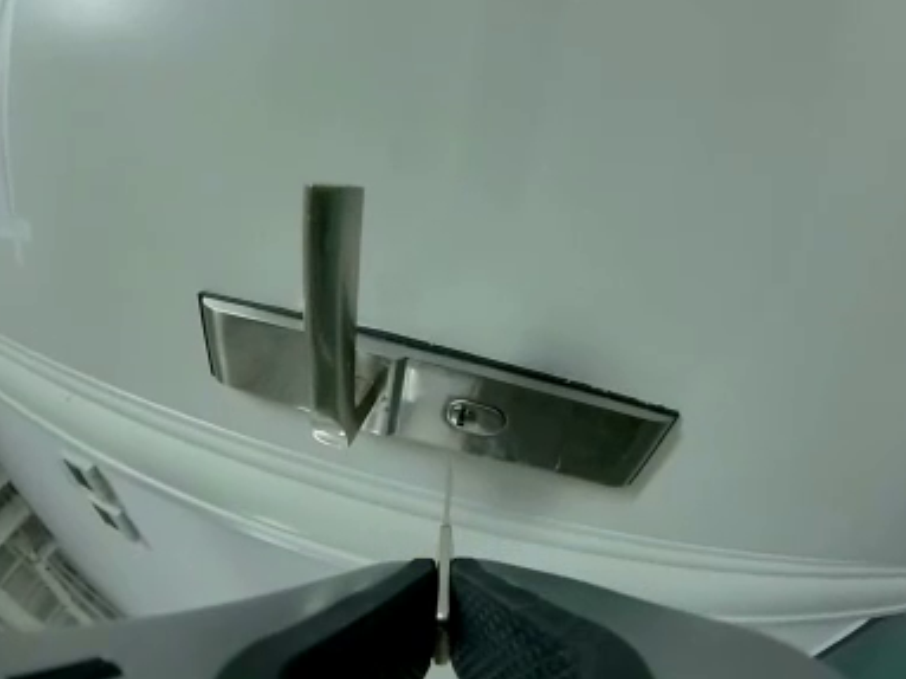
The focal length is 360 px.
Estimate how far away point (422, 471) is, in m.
0.260
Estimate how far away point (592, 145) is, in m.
0.134
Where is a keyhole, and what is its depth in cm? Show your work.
Position in the image: (474, 417)
Endpoints: (442, 410), (504, 426)
Apparent span = √((504 - 442)² + (426 - 410)²) = 64 px
Physical span ≈ 3.8 cm
Depth = focal length × physical span / apparent span = 360 × 3.8 / 64 = 21.4 cm
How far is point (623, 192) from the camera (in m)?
0.143
